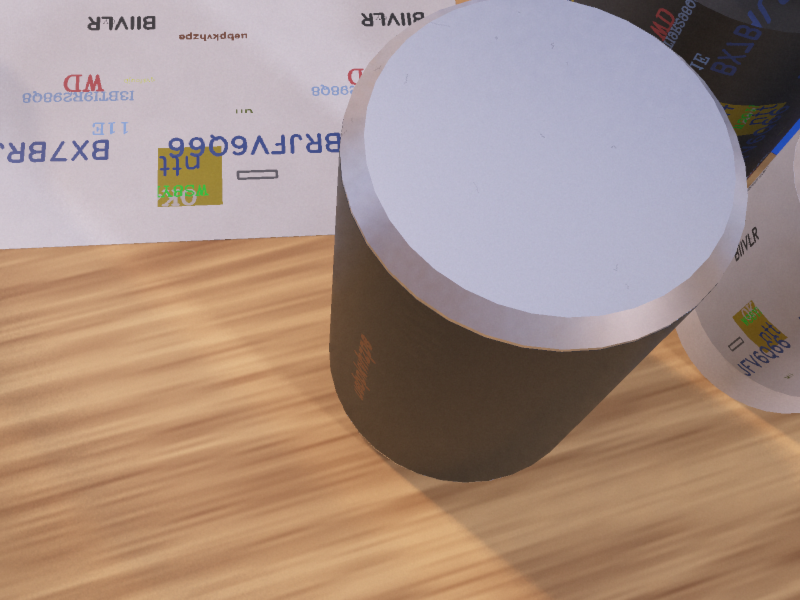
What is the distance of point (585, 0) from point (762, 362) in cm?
10.8

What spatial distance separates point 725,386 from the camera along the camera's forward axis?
0.256 meters

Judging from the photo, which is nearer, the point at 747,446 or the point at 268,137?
the point at 747,446

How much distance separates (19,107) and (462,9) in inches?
6.70

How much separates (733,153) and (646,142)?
1.6 centimetres

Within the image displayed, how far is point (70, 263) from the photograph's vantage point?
0.841ft

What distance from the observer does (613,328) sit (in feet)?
0.473

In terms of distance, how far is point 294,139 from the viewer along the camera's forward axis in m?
0.280

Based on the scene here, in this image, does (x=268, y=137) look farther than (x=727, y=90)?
Yes

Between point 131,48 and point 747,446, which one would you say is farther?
point 131,48

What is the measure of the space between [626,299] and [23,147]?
0.664 feet

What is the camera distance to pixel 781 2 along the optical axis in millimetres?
199

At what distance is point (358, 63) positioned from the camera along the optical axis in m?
0.294

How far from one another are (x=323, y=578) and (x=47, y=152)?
0.152 metres

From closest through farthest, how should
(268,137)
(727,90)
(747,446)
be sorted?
(727,90) < (747,446) < (268,137)

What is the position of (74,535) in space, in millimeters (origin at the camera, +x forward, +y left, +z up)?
(227, 83, -60)

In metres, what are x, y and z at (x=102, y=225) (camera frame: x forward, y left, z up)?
(0.262, 0.088, 0.022)

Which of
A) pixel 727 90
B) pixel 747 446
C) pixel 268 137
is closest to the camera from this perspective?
pixel 727 90

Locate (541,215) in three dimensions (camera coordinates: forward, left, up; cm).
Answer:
(14.9, -2.4, 1.4)

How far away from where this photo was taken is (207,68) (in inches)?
11.33

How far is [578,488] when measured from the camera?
0.243m

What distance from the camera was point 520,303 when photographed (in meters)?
0.142

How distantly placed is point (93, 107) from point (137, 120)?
0.015m
